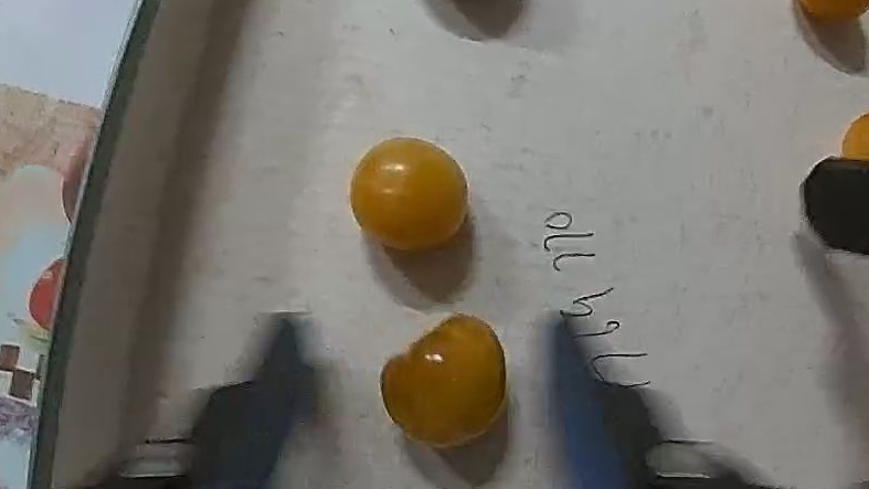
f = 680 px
Quick one: is the orange round fruit @ x=409, y=190 under 10 millimetres wide?
(1) No
(2) Yes
1
What's the grasp width for the small round amber-yellow tomato @ x=446, y=384, in mm?
22 millimetres
Can you tell how far the orange round fruit @ x=409, y=190 is from the camera?
(1) 30 millimetres
(2) 120 millimetres
(3) 239 millimetres
(4) 60 millimetres
2
distance from camera to the white tray @ x=636, y=101?
(1) 479 millimetres
(2) 144 millimetres
(3) 79 millimetres
(4) 262 millimetres
2
